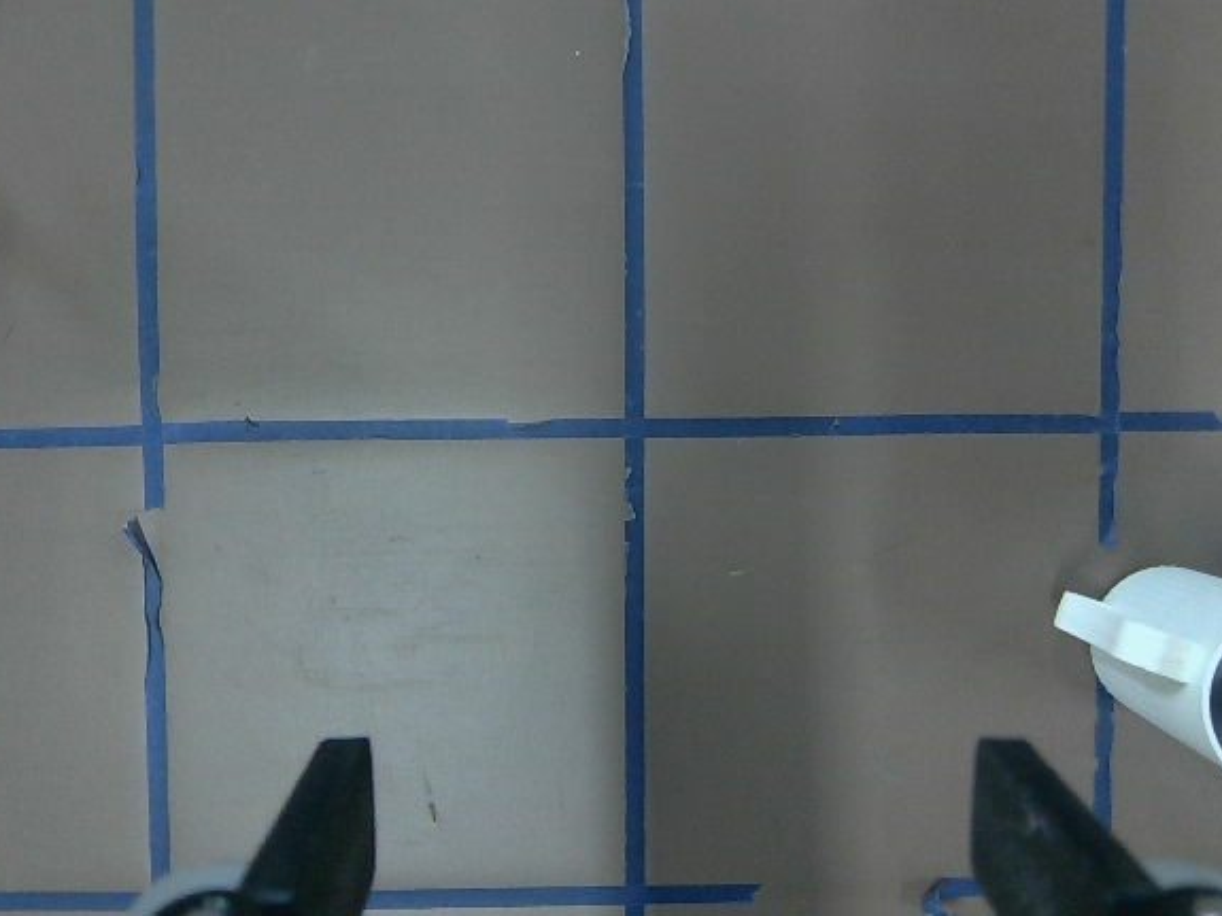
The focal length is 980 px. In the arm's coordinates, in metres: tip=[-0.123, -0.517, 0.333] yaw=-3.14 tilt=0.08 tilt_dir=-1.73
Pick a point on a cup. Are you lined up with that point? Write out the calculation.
Cup: at (1176, 634)
Spot straight below the gripper: (607, 507)
Offset right in the image ≈ 0.243 m
Offset up in the image ≈ -0.047 m
Image right, in the arm's axes = (cos(yaw), sin(yaw)) = (cos(-3.14), sin(-3.14)) = (-1.000, -0.002)
Image up, in the arm's axes = (-sin(yaw), cos(yaw)) = (0.002, -1.000)
Move = offset right · image right + offset up · image up = 0.243 · (-1.000, -0.002) + (-0.047) · (0.002, -1.000) = (-0.243, 0.047) m
Target = tip + move = (-0.123, -0.517) + (-0.243, 0.047) = (-0.366, -0.470) m
Length of the move = √((-0.243)² + 0.047²) = 0.248 m
Lined up (within 0.02 m)? 0.248 ≥ 0.02, so no
